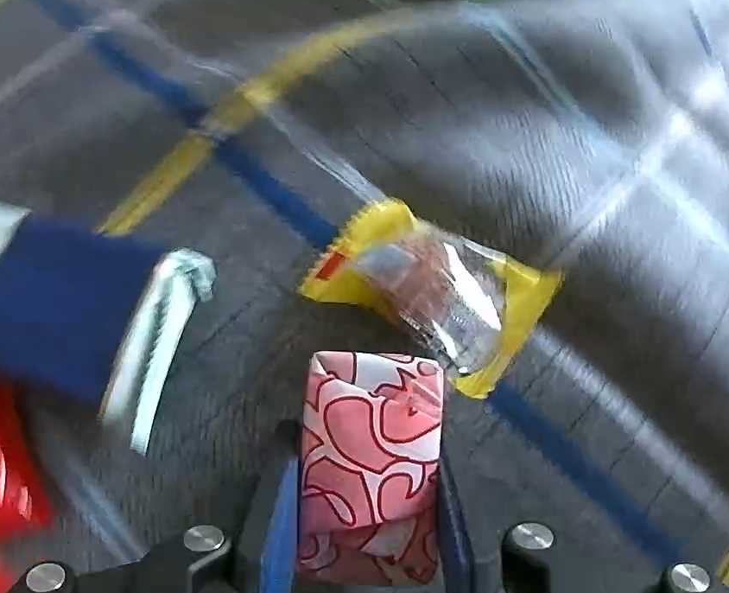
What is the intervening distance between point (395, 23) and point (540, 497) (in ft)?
0.544

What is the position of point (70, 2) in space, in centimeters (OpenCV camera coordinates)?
(-15.1, -15.1, 21.2)

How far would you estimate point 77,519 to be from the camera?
12.6 cm

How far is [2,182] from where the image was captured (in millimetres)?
168

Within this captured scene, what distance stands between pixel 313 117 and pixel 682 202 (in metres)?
0.133

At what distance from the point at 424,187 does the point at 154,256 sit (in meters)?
0.085

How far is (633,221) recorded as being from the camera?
6.20 inches

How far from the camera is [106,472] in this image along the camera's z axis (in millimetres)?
132

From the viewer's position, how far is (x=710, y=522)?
0.409 ft

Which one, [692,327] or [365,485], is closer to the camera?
[365,485]

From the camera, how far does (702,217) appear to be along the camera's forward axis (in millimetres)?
162

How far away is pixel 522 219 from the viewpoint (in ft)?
0.515

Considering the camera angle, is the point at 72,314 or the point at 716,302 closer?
the point at 72,314

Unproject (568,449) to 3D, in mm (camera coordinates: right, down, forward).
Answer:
(56, 42, 135)

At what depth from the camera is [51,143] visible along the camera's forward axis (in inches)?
6.83

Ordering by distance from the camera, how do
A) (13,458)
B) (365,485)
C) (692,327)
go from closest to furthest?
1. (365,485)
2. (13,458)
3. (692,327)

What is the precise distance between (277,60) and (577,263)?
0.120 metres

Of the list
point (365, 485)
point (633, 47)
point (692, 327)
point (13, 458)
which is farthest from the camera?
point (633, 47)

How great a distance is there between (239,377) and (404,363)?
53 millimetres

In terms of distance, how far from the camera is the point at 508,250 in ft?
0.507

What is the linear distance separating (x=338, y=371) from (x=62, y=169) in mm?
134

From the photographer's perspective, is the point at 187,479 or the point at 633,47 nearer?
the point at 187,479

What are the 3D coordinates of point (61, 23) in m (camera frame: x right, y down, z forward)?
(-0.148, -0.133, 0.204)
